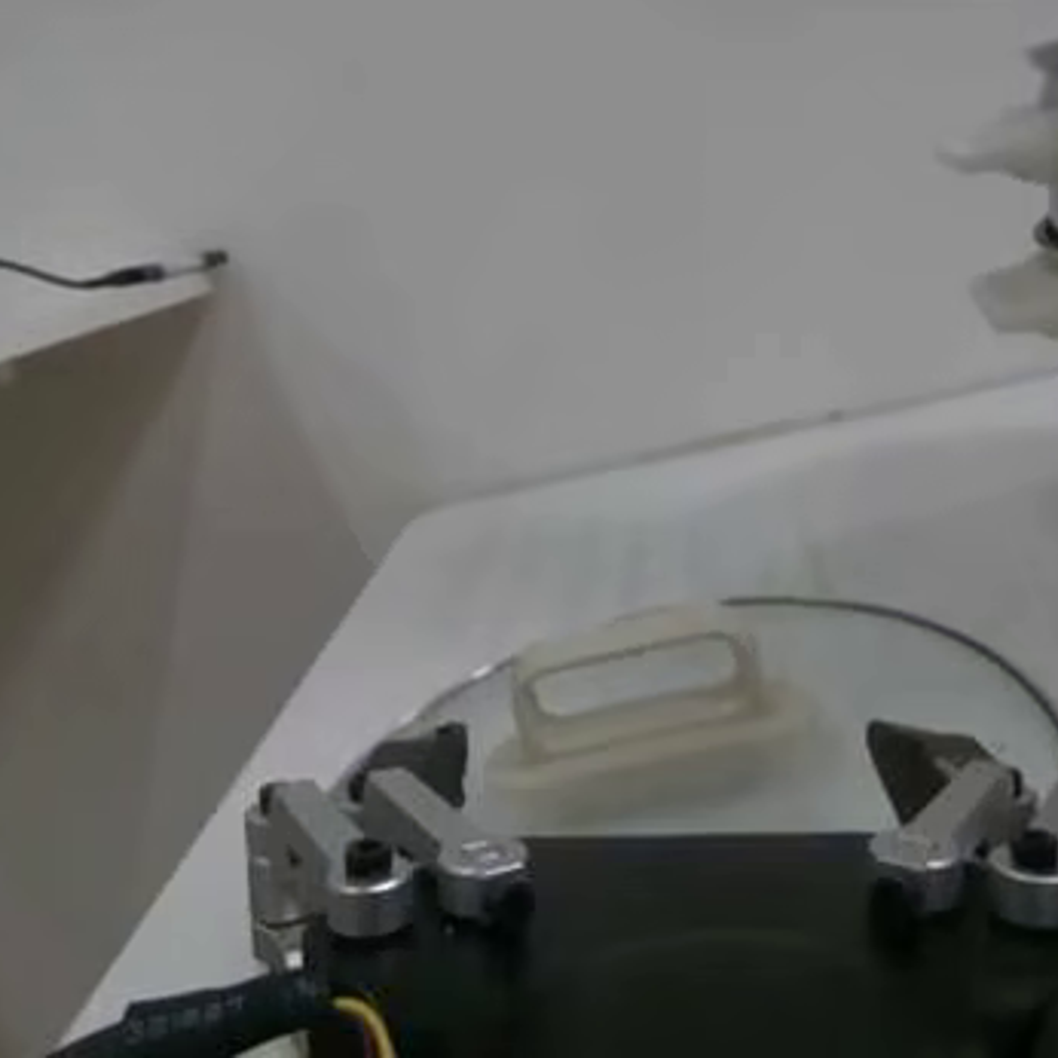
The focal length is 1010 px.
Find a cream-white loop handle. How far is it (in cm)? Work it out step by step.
Pixel: (680, 625)
Edge pixels: (511, 704), (756, 652)
Apparent size = √((756 - 511)² + (704 - 652)²) = 250 px
True size ≈ 8.9 cm
Distance from the camera = focal length · true size / apparent size = 1010 · 8.9 / 250 = 36.0 cm
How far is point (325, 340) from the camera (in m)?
0.728
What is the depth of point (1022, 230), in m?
0.674
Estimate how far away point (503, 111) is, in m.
0.670
